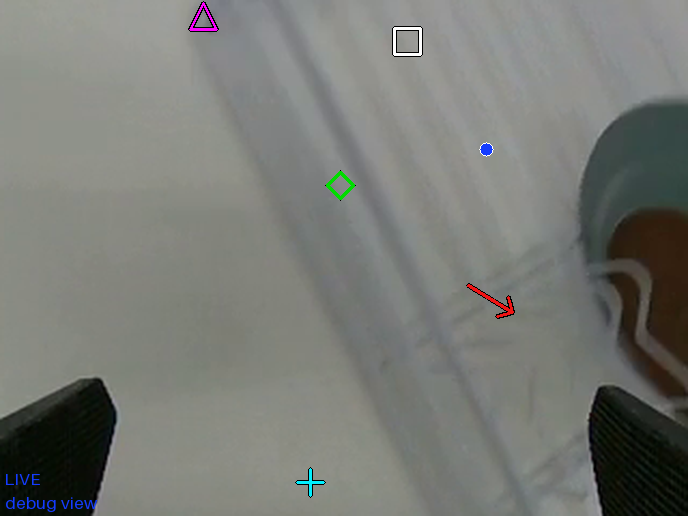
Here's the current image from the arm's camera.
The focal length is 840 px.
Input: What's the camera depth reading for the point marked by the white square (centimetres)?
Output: 48.4 cm
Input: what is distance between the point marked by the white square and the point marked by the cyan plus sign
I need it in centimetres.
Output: 25.1 cm
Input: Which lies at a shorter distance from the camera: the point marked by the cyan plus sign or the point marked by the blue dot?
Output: The point marked by the cyan plus sign
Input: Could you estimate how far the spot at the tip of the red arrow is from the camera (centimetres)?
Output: 47.8 cm
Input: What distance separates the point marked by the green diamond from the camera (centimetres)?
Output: 44.1 cm
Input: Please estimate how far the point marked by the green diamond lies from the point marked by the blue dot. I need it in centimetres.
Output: 10.5 cm
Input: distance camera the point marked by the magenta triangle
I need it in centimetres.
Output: 42.5 cm
